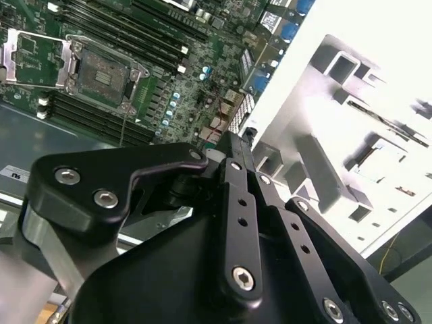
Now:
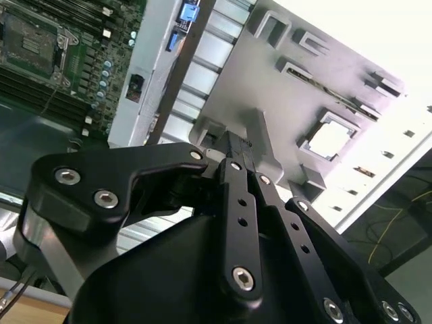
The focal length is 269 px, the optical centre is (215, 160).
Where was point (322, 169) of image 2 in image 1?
[367, 190]
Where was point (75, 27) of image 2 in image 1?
[147, 61]
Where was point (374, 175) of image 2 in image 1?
[414, 194]
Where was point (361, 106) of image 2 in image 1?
[414, 134]
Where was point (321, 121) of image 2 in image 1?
[373, 147]
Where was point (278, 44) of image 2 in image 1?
[345, 81]
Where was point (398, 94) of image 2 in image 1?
out of view
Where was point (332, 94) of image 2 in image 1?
[387, 123]
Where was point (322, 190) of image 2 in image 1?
[370, 210]
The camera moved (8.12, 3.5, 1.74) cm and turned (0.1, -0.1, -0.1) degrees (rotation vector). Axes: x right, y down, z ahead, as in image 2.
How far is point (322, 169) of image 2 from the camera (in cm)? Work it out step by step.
Same point in image 1: (367, 190)
Lens distortion: small
With the camera's turn undone = (367, 190) rotated by (-0.1, 0.1, 0.1) degrees = (368, 191)
Shift in x = 368 - 322 = 46 px
Pixels from centre = 368 - 215 = 153 px
Depth = (focal length × move right - pixels from centre × move ahead) / shift = (269 × 8.12 - 153 × 1.74) / 46 = (2184.28 - 266.22) / 46 = 1918.06 / 46 = 41.7 cm
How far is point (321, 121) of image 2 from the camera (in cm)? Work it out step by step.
Same point in image 1: (373, 147)
Lens distortion: small
With the camera's turn undone = (373, 147) rotated by (-0.1, 0.1, 0.1) degrees = (374, 148)
Shift in x = 374 - 321 = 53 px
Pixels from centre = 374 - 215 = 159 px
Depth = (focal length × move right - pixels from centre × move ahead) / shift = (269 × 8.12 - 159 × 1.74) / 53 = (2184.28 - 276.66) / 53 = 1907.62 / 53 = 36.0 cm
